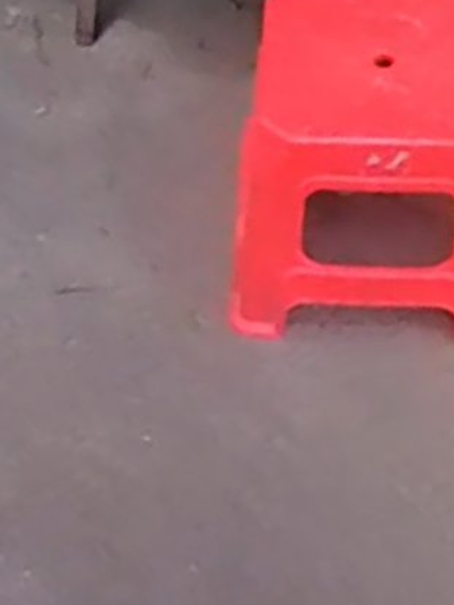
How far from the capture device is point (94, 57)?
139.9 centimetres

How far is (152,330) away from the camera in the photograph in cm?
110.5

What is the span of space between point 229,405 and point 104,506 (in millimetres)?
150

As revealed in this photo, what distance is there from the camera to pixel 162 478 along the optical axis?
100.7cm

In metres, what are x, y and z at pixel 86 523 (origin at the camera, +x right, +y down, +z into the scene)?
(-0.127, 0.201, 0.992)

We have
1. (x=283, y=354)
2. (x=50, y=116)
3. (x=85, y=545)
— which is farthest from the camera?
(x=50, y=116)

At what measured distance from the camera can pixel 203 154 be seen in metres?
1.231

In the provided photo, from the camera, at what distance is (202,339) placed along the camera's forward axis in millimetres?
1089

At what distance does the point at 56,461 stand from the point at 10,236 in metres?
0.304

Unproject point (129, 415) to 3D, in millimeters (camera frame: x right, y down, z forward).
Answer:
(-93, 108, 1040)

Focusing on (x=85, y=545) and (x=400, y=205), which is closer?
(x=85, y=545)

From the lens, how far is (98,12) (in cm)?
142.4

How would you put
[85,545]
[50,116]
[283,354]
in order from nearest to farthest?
[85,545] → [283,354] → [50,116]

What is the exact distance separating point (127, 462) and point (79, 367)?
4.90 inches

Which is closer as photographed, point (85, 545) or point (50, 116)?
point (85, 545)

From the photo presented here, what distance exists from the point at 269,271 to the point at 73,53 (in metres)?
0.516

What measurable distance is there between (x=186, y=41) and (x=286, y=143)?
483mm

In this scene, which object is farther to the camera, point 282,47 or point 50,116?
point 50,116

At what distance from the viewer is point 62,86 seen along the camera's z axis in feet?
4.510

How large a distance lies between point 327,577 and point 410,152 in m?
0.377

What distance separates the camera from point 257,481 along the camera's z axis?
99.9 centimetres

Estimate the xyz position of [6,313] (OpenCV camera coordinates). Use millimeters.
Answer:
(-232, 12, 1158)

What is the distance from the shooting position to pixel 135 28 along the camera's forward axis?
1416mm
